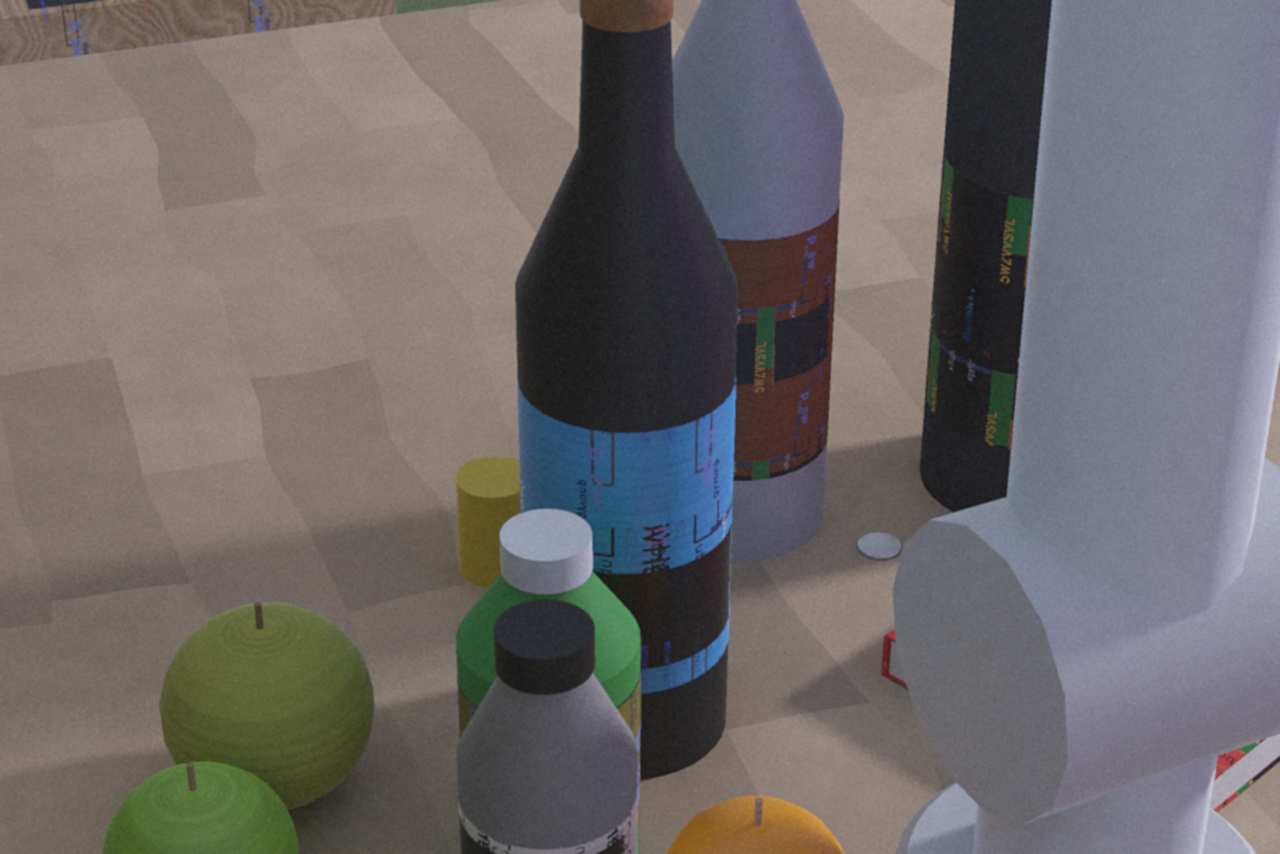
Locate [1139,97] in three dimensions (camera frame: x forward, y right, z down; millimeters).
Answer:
(632, 128, -85)

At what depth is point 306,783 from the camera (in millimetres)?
859

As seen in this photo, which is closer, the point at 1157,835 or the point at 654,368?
the point at 1157,835

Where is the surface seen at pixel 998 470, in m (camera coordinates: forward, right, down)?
(1.029, 0.150, 0.018)

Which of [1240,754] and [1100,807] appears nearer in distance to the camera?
[1100,807]

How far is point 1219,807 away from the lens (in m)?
0.889

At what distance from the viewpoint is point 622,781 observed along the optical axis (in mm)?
738

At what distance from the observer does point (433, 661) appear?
0.963 m

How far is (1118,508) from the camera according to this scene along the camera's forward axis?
69.3 centimetres

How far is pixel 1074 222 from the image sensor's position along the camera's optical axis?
662mm

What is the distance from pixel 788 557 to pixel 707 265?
0.239 m

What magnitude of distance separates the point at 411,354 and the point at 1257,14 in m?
0.615

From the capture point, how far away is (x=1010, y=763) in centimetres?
73.1

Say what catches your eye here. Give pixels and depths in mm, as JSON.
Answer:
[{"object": "coin", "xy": [879, 546], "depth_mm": 1028}]

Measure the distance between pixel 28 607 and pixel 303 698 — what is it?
0.640ft

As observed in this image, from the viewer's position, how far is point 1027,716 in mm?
715

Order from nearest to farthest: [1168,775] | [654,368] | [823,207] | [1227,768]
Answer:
[1168,775] → [654,368] → [1227,768] → [823,207]

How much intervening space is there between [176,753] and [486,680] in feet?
0.436
